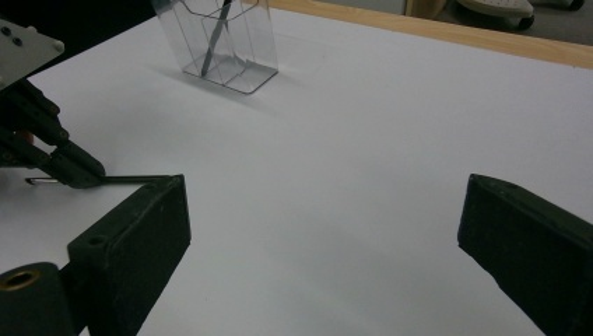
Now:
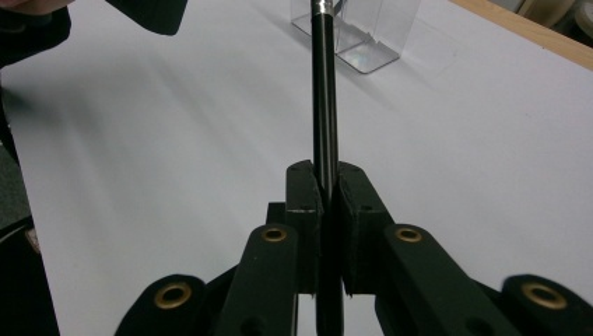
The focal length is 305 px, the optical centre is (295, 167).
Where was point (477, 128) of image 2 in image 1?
[348, 107]
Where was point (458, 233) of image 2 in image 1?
[341, 194]
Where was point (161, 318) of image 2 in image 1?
on the gripper
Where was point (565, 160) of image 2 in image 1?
[420, 111]
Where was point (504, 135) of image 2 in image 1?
[370, 106]
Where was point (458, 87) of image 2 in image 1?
[329, 81]
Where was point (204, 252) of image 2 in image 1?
hidden
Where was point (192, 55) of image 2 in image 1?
[97, 123]
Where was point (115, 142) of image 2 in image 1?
[33, 217]
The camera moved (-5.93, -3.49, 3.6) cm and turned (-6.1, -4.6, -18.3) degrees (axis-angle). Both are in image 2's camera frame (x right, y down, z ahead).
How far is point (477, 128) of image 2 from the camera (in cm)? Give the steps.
Same point in image 1: (348, 107)
Lens distortion: small
Without the rotation = (348, 107) rotated by (6.1, 4.6, 18.3) degrees = (397, 96)
Disparity in x = 397 - 477 = -80 px
Pixels from centre = 397 - 295 = 102 px
Depth = (focal length * move right - pixels from centre * move ahead) / disparity = (305 * (-5.93) - 102 * 3.6) / (-80) = (-1808.65 - 367.2) / (-80) = -2175.85 / (-80) = 27.2 cm
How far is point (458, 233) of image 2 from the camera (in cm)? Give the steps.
Same point in image 1: (341, 194)
Lens distortion: small
Without the rotation = (341, 194) rotated by (6.1, 4.6, 18.3) degrees = (360, 179)
Disparity in x = 360 - 458 = -98 px
Pixels from centre = 360 - 295 = 65 px
Depth = (focal length * move right - pixels from centre * move ahead) / disparity = (305 * (-5.93) - 65 * 3.6) / (-98) = (-1808.65 - 234) / (-98) = -2042.65 / (-98) = 20.8 cm
